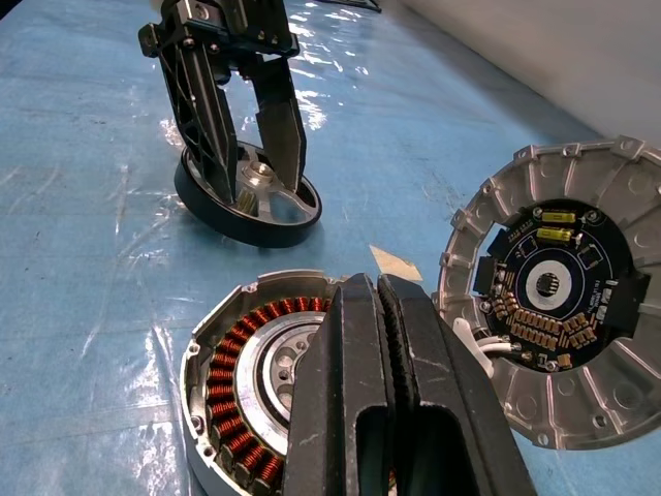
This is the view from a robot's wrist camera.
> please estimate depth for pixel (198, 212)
About 20.6 centimeters.
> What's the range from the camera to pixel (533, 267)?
About 13.2 centimeters.
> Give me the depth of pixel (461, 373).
About 6.7 centimeters.
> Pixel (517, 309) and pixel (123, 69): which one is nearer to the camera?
Pixel (517, 309).
